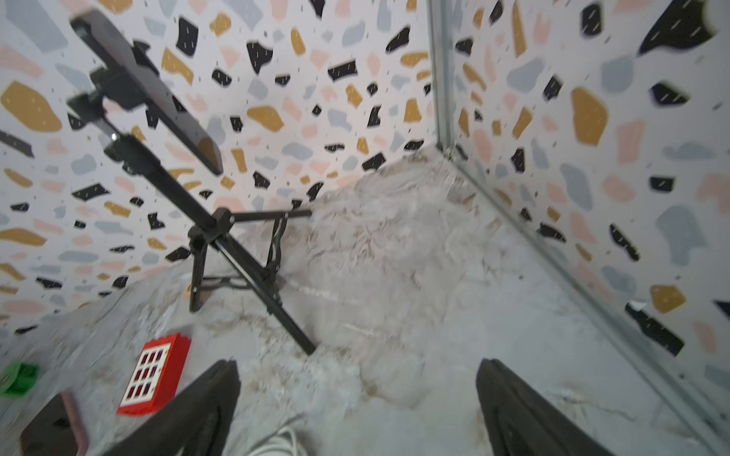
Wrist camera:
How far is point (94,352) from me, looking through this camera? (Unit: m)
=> The range from the camera to point (94,352) is 0.498 metres.
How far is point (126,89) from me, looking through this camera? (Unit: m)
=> The range from the camera to point (126,89) is 0.217 metres.
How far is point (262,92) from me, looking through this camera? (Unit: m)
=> The range from the camera to point (262,92) is 0.448 metres.
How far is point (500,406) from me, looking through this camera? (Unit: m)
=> The range from the camera to point (500,406) is 0.083 metres.
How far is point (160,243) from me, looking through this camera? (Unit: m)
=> The range from the camera to point (160,243) is 0.567 metres.
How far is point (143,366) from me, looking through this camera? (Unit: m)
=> The range from the camera to point (143,366) is 0.405 metres.
